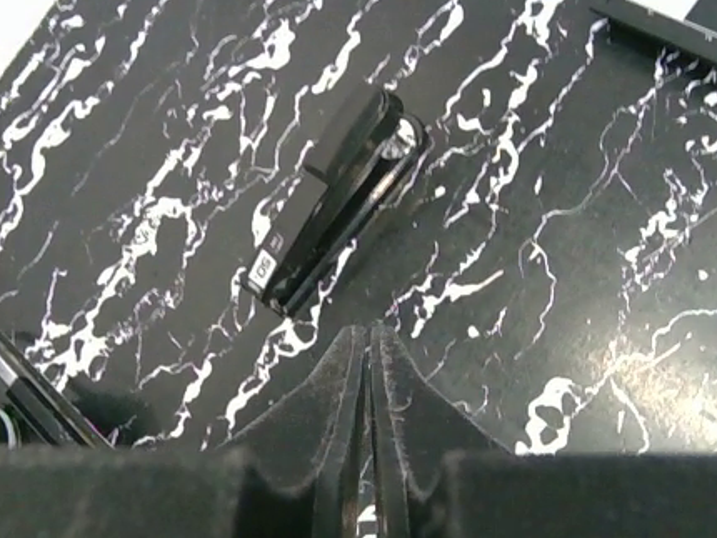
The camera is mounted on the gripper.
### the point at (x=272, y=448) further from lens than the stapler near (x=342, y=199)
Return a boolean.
false

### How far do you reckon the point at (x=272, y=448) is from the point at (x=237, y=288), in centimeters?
36.1 centimeters

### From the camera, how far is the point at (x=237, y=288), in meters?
0.437 meters

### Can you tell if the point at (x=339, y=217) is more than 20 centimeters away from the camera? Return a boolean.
true

